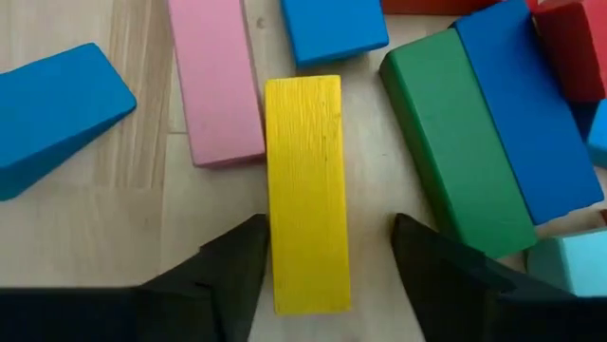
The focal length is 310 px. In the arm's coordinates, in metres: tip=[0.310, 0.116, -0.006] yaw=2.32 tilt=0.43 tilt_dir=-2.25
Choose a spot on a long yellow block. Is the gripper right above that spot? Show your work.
Long yellow block: at (303, 191)
Spot straight below the gripper: (334, 225)
Gap right in the image ≈ -0.011 m
Gap up in the image ≈ 0.012 m
Image right, in the arm's axes = (cos(yaw), sin(yaw)) = (cos(2.32), sin(2.32)) = (-0.681, 0.732)
Image up, in the arm's axes = (-sin(yaw), cos(yaw)) = (-0.732, -0.681)
Move = gap right * image right + gap up * image up = -0.011 * (-0.681, 0.732) + 0.012 * (-0.732, -0.681) = (-0.001, -0.016) m
New position = tip + move = (0.310, 0.116) + (-0.001, -0.016) = (0.309, 0.100) m
Length of the move = sqrt((-0.001)^2 + (-0.016)^2) = 0.016 m
Lined up (within 0.02 m)? 0.016 < 0.02, so yes
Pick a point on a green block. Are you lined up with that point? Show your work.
Green block: at (455, 161)
Spot straight below the gripper: (334, 225)
Gap right in the image ≈ 0.039 m
Gap up in the image ≈ 0.021 m
Image right, in the arm's axes = (cos(yaw), sin(yaw)) = (cos(2.32), sin(2.32)) = (-0.681, 0.732)
Image up, in the arm's axes = (-sin(yaw), cos(yaw)) = (-0.732, -0.681)
Move = gap right * image right + gap up * image up = 0.039 * (-0.681, 0.732) + 0.021 * (-0.732, -0.681) = (-0.042, 0.014) m
New position = tip + move = (0.310, 0.116) + (-0.042, 0.014) = (0.268, 0.130) m
Length of the move = sqrt((-0.042)^2 + 0.014^2) = 0.044 m
Lined up (within 0.02 m)? 0.044 >= 0.02, so no
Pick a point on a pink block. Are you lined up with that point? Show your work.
Pink block: at (216, 80)
Spot straight below the gripper: (334, 225)
Gap right in the image ≈ -0.039 m
Gap up in the image ≈ 0.049 m
Image right, in the arm's axes = (cos(yaw), sin(yaw)) = (cos(2.32), sin(2.32)) = (-0.681, 0.732)
Image up, in the arm's axes = (-sin(yaw), cos(yaw)) = (-0.732, -0.681)
Move = gap right * image right + gap up * image up = -0.039 * (-0.681, 0.732) + 0.049 * (-0.732, -0.681) = (-0.009, -0.062) m
New position = tip + move = (0.310, 0.116) + (-0.009, -0.062) = (0.301, 0.054) m
Length of the move = sqrt((-0.009)^2 + (-0.062)^2) = 0.063 m
Lined up (within 0.02 m)? 0.063 >= 0.02, so no
